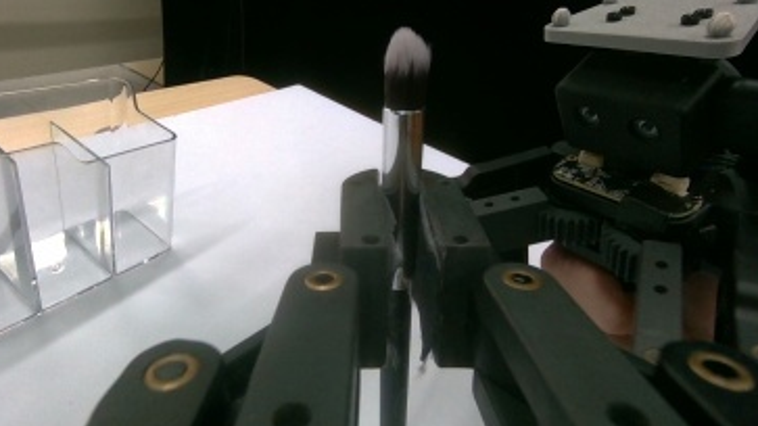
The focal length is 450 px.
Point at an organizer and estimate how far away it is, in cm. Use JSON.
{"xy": [44, 161], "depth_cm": 20.3}
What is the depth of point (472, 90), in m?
1.012
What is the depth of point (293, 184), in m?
0.406
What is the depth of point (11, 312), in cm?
22.6
